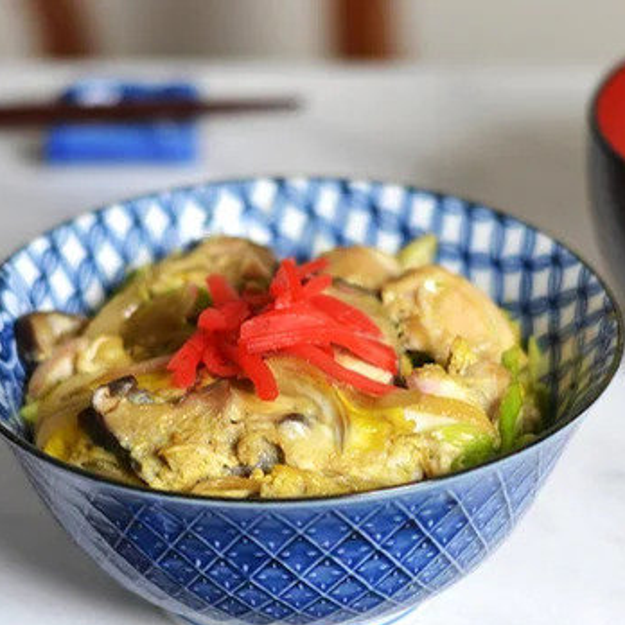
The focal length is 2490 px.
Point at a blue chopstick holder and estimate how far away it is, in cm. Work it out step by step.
Location: (124, 132)
Opposite edges: (47, 133), (194, 123)
Span in the image = sqrt((194 - 47)^2 + (133 - 123)^2) = 147 px
Actual span: about 5.0 cm
Distance from the camera = focal length * actual span / span in the image = 2490 * 5.0 / 147 = 84.7 cm
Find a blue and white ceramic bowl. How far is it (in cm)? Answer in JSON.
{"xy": [324, 534], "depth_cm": 54.6}
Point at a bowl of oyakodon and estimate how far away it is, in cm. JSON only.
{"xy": [291, 394], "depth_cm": 57.5}
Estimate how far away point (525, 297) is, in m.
0.651
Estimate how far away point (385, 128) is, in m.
0.866
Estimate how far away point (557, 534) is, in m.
0.647
